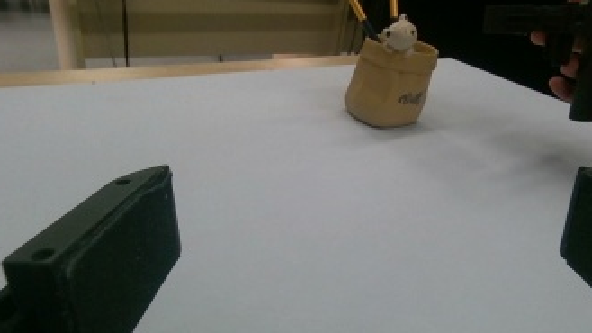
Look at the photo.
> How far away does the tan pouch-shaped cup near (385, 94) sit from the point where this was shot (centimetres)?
37.5 cm
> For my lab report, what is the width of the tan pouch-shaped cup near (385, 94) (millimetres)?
76 mm
